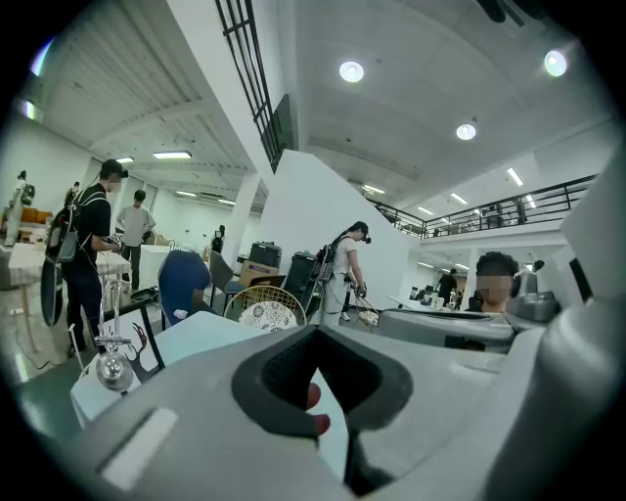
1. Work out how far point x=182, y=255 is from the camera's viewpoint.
0.93 metres
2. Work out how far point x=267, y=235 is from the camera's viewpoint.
3.18 metres
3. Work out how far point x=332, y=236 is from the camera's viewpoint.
3.31 metres
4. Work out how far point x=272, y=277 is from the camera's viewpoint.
1.91 metres
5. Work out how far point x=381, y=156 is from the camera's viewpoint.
5.14 metres
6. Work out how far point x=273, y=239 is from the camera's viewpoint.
3.18 metres
